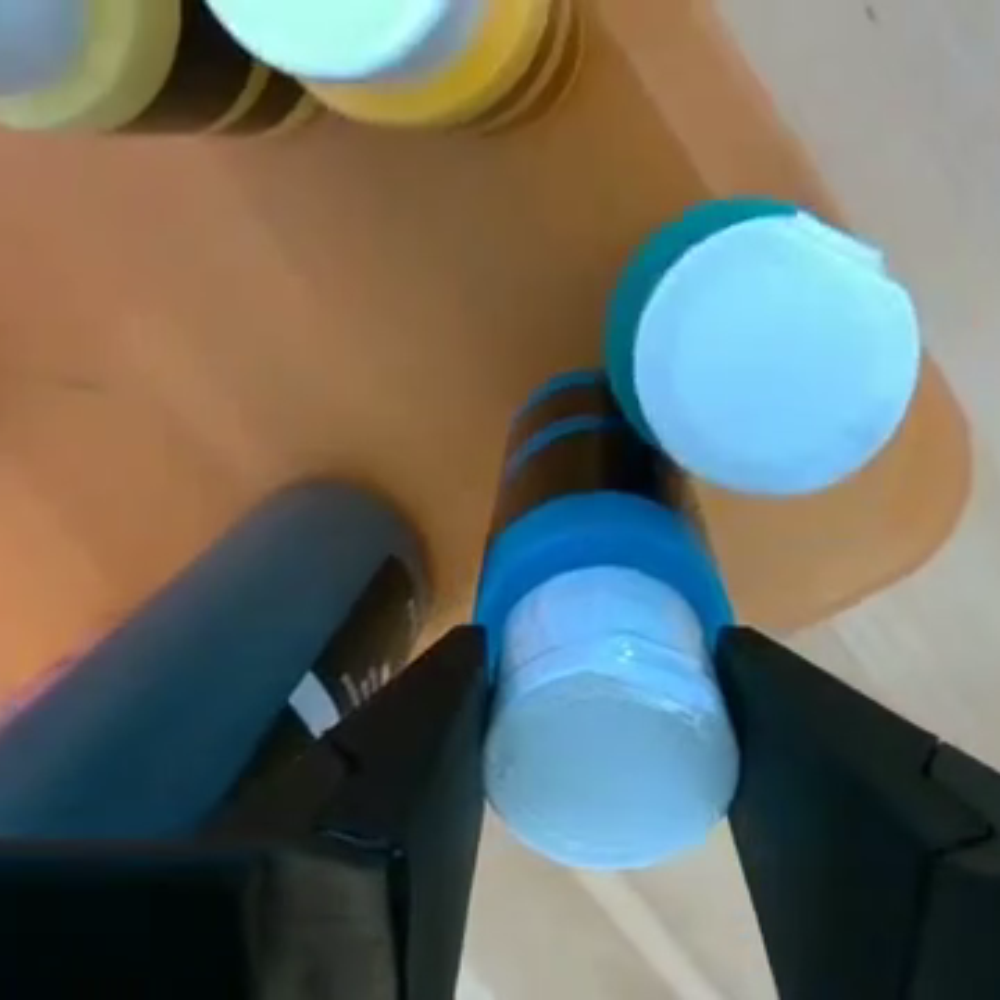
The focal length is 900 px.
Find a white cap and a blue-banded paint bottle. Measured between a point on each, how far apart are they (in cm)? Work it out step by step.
White cap: at (612, 754), depth ~ 8.8 cm
Blue-banded paint bottle: at (601, 606), depth ~ 9.7 cm
Offset in the image plane ~ 1.3 cm
Depth offset = 9.7 - 8.8 = 0.9 cm
Total distance = sqrt(offset in the image plane**2 + depth offset**2) = sqrt(1.3**2 + 0.9**2) = 1.6 cm
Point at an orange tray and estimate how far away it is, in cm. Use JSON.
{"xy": [273, 309], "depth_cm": 19.7}
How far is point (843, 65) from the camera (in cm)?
16.5
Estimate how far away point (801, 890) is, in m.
0.08
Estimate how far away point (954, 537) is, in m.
0.19
